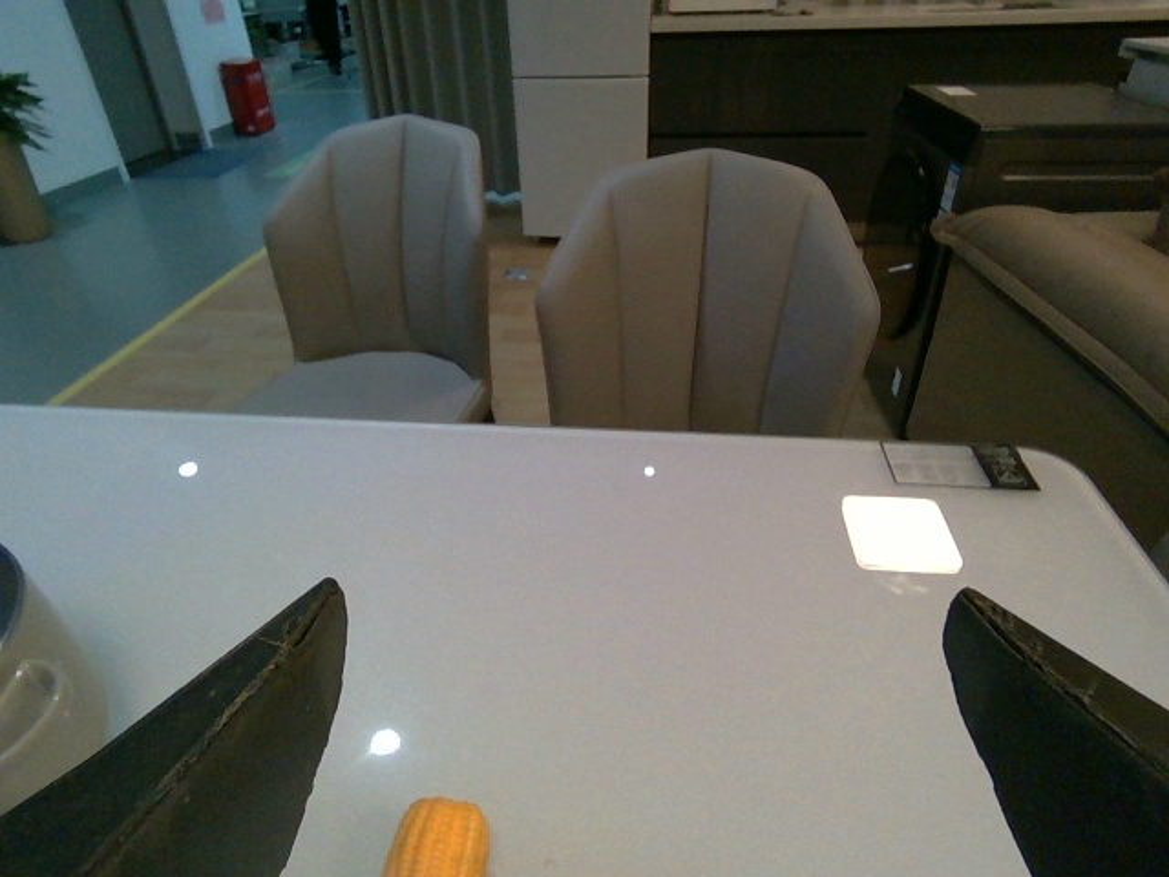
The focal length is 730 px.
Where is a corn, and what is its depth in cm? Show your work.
Location: (439, 841)
Edges: (395, 836), (488, 836)
Apparent size = 488 - 395 = 93 px
Actual size ≈ 4.9 cm
Distance from the camera = focal length × actual size / apparent size = 730 × 4.9 / 93 = 38.5 cm
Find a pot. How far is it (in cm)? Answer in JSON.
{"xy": [28, 711], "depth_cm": 37.7}
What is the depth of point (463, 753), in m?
0.469
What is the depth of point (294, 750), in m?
0.084
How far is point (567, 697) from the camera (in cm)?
51.2
